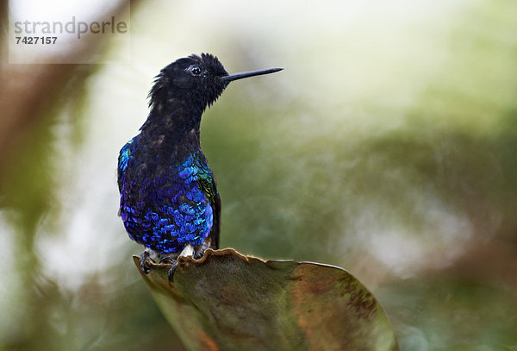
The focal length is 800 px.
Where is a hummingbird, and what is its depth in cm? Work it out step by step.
Pixel: (174, 166)
Edges: (146, 272), (193, 55)
Span in pixels = √((193 − 146)² + (272 − 55)²) = 222 px
True span ≈ 6.9 cm
Distance = focal length × true span ÷ span in pixels = 800 × 6.9 ÷ 222 = 24.9 cm
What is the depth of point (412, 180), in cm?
35.0
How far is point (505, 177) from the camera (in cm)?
33.3
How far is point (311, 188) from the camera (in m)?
0.35
